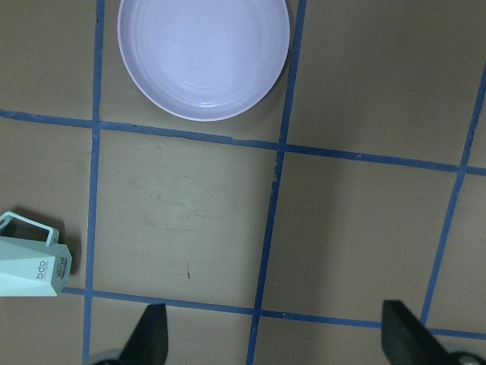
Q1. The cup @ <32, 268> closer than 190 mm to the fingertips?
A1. no

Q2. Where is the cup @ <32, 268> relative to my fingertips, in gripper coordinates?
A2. left 274 mm, down 75 mm, forward 260 mm

